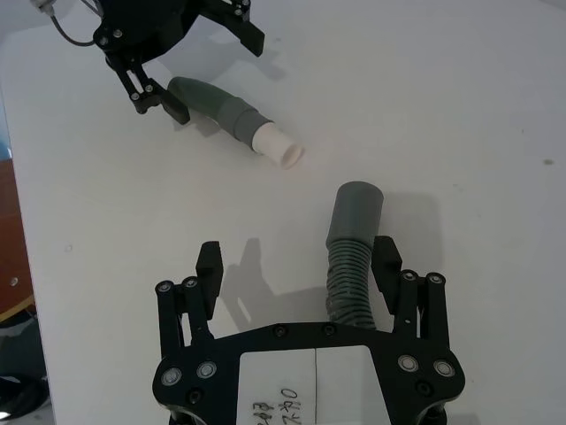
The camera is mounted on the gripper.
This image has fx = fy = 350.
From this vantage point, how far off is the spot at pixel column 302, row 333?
Approximately 4.6 inches.
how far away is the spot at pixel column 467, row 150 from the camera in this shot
Approximately 8.5 inches.
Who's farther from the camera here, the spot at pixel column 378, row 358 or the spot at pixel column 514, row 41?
The spot at pixel column 514, row 41.
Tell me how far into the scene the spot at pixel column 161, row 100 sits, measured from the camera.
Approximately 9.6 inches.
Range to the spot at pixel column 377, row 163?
Approximately 8.9 inches.
